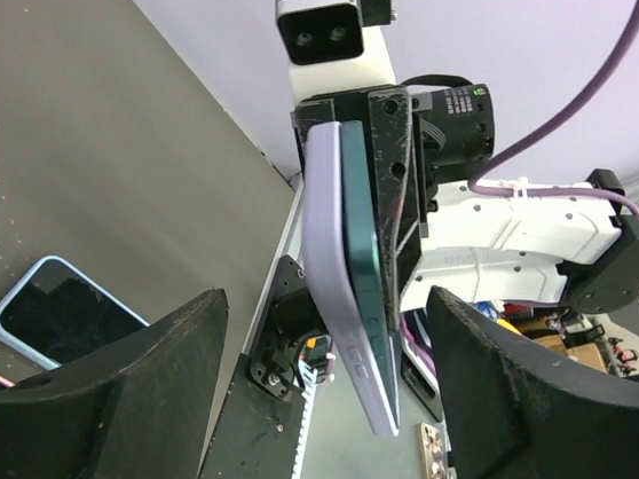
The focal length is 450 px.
The teal phone at column 370, row 266 sits 5.0in from the camera.
The lilac phone case at column 334, row 275 lies at a distance from pixel column 520, row 417 of about 2.5in.
Between the lilac phone case at column 334, row 275 and pixel column 283, row 62, the lens is nearest to the lilac phone case at column 334, row 275.
In this photo, of pixel column 359, row 282 and pixel column 608, row 301, the more distant one is pixel column 608, row 301.
The straight-line distance between the teal phone at column 370, row 266 and pixel column 32, row 150 is 14.9in.
In the comparison between pixel column 505, row 8 and pixel column 32, row 150, the closer to the camera is pixel column 32, row 150.
The z-distance from the camera to pixel column 520, row 417 is 2.9in.
